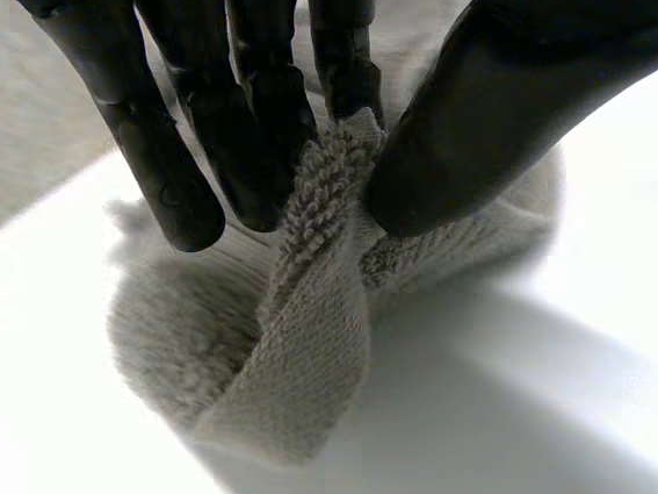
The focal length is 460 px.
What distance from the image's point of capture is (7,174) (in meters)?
0.622

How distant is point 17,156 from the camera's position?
0.622 meters

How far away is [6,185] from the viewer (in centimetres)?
62.4

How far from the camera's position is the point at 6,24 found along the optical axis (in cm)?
57.7

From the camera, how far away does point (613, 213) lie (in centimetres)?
18.0

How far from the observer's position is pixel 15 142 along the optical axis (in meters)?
0.616

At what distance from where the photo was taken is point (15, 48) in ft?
1.931

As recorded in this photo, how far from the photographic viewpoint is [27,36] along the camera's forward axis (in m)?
0.592

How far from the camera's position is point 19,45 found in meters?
0.590
